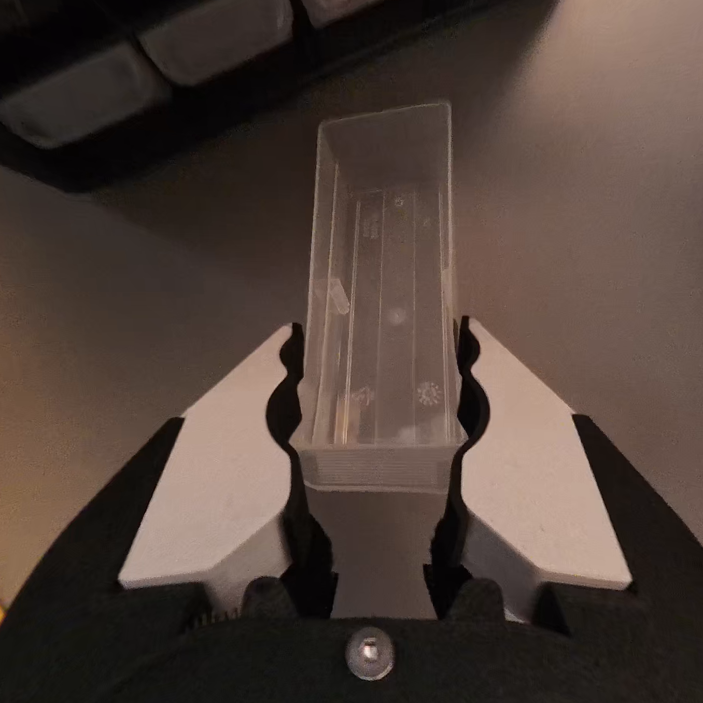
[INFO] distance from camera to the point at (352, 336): 178mm
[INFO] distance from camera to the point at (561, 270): 206mm
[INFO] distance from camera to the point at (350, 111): 210mm
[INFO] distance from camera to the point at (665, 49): 194mm
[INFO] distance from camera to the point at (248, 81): 196mm
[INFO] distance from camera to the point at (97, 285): 228mm
